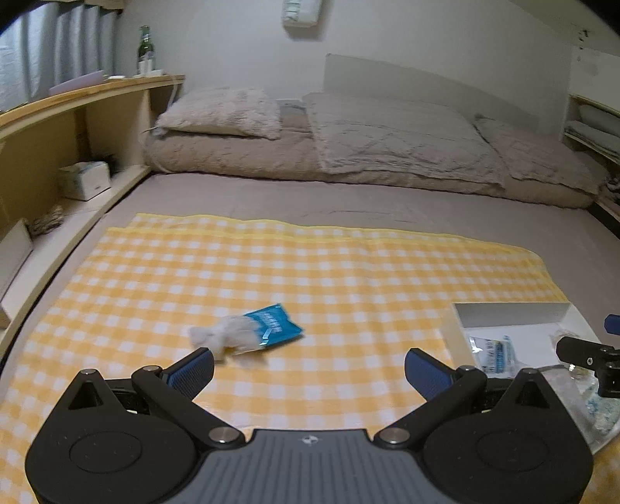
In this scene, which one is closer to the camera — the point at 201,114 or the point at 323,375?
the point at 323,375

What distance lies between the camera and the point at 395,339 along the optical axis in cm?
37.8

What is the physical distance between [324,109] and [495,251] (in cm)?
68.9

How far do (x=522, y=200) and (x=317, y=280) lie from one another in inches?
38.37

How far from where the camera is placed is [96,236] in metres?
0.466

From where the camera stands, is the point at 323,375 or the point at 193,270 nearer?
the point at 323,375

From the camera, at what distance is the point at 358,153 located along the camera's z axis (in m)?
0.776

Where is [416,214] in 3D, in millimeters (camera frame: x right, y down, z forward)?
(269, -172, 678)

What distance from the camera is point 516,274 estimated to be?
20.36 inches

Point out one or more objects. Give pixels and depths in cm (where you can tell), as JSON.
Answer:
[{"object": "wooden shelf", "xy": [78, 101]}, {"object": "grey-brown sheet", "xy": [271, 198], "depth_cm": 68.5}, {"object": "green glass bottle", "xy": [145, 49]}]

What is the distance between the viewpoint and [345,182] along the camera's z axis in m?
0.806

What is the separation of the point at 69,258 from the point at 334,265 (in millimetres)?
504

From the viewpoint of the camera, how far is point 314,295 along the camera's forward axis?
17.25 inches

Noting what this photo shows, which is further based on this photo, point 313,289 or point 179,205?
point 179,205

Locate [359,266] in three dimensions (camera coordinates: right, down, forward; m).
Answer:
(0.087, -0.029, 0.496)

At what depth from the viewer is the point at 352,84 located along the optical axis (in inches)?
37.21

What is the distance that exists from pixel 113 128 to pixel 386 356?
0.967 m

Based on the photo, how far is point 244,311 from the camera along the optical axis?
15.44 inches
